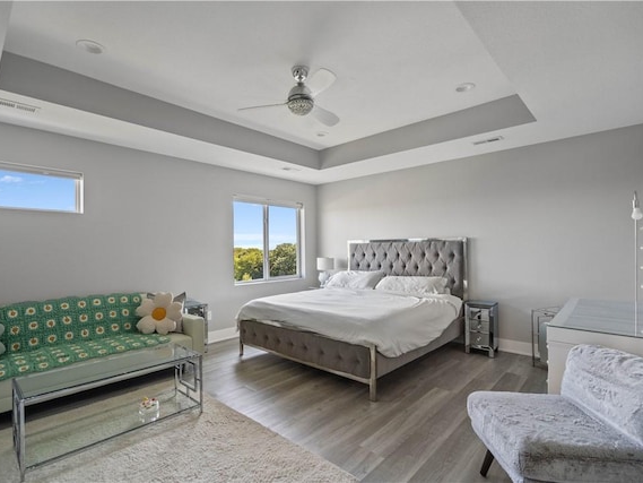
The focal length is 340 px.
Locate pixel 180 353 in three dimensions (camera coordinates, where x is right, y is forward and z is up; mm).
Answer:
(-1239, 2926, -980)

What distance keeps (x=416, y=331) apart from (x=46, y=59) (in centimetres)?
398

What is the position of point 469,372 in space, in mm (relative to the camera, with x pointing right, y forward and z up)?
(1553, 3617, -1380)

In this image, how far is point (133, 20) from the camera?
2182 mm

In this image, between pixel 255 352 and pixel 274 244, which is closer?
pixel 255 352

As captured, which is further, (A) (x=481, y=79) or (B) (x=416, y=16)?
(A) (x=481, y=79)

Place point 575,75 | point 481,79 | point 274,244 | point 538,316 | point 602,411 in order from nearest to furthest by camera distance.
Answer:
point 602,411 → point 575,75 → point 481,79 → point 538,316 → point 274,244

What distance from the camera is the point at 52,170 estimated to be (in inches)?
134

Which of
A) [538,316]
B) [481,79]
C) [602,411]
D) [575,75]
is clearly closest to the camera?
[602,411]

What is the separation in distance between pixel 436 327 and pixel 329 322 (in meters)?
1.27

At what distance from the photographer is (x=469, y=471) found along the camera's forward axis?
2049 mm

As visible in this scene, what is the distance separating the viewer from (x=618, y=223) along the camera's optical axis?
367 cm

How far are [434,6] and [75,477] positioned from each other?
3.55m

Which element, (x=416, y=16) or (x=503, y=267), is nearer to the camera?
(x=416, y=16)

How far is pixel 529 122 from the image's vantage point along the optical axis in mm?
3391

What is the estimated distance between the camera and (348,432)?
245 cm

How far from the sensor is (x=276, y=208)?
5.83 m

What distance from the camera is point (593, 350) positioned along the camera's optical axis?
189 centimetres

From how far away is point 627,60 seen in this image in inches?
87.2

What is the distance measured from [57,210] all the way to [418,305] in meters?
3.93

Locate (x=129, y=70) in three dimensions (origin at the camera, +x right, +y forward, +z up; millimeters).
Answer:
(-1629, 2816, 1444)

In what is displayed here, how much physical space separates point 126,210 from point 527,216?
15.8 feet

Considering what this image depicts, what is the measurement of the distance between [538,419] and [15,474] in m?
2.95
